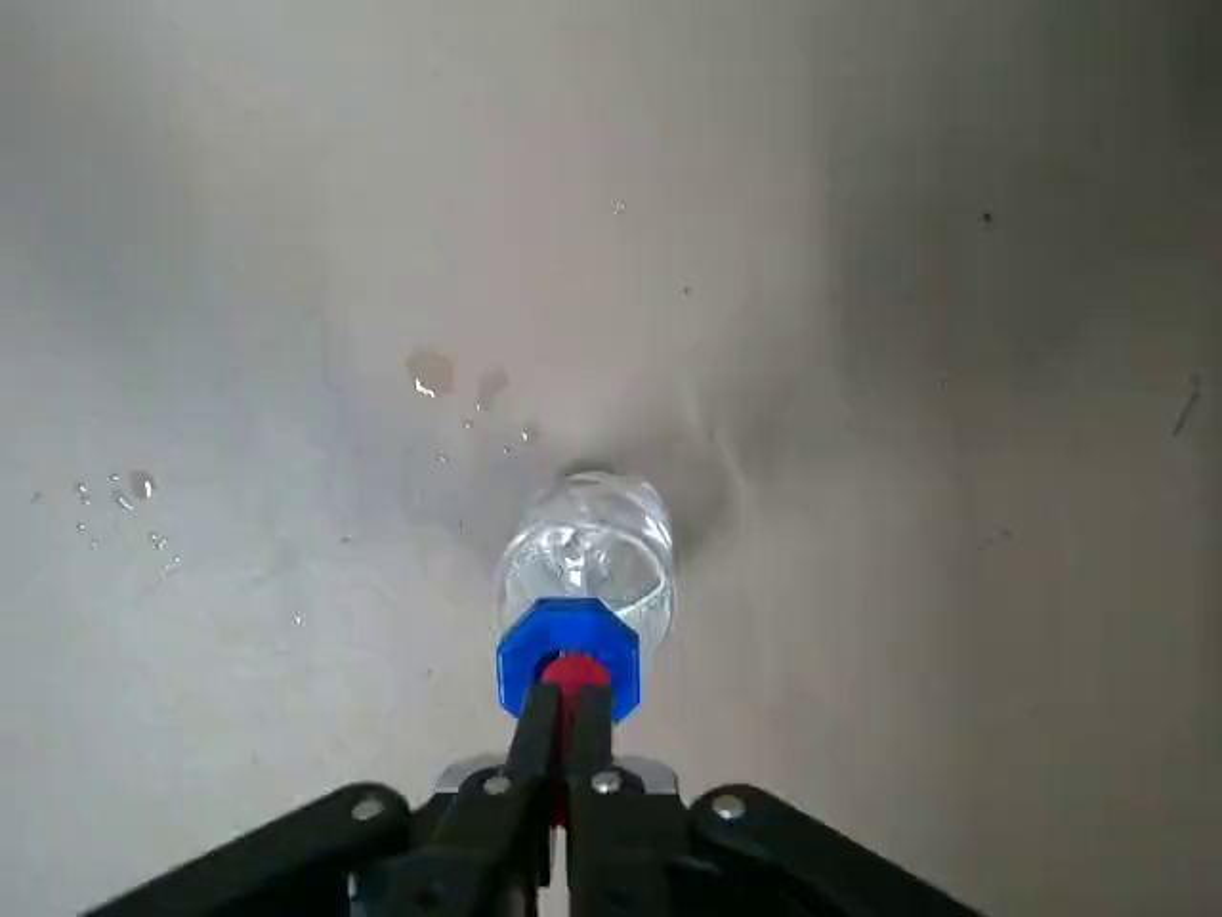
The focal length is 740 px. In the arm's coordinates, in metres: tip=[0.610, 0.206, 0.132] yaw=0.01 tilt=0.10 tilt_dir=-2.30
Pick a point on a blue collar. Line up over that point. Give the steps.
Blue collar: pixel (564, 644)
Spot straight below the gripper: (614, 544)
Gap right in the image ~ -0.004 m
Gap up in the image ~ 0.008 m, after correcting for the viewing angle (in raw pixels, the point is below the landing spot)
Image right, in the arm's axes = (cos(yaw), sin(yaw)) = (cos(0.01), sin(0.01)) = (1.000, 0.010)
Image up, in the arm's axes = (-sin(yaw), cos(yaw)) = (-0.010, 1.000)
Move = gap right * image right + gap up * image up = -0.004 * (1.000, 0.010) + 0.008 * (-0.010, 1.000) = (-0.004, 0.008) m
Goal = tip + move = (0.610, 0.206) + (-0.004, 0.008) = (0.606, 0.214) m
Length of the move = sqrt((-0.004)**2 + 0.008**2) = 0.009 m
Lined up already (within 0.02 m)? 0.009 < 0.02, so yes
